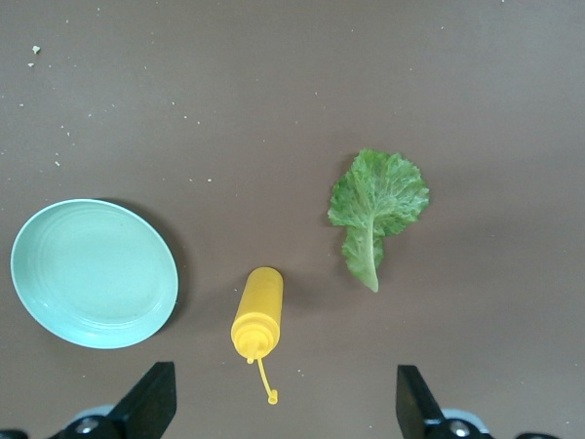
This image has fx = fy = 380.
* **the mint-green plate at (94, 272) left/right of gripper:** left
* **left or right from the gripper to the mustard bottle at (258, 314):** left
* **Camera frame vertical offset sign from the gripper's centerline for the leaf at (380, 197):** up
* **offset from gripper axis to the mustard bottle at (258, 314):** 4 centimeters left, then 4 centimeters down
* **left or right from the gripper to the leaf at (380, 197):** right
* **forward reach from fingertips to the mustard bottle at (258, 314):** 20 centimeters
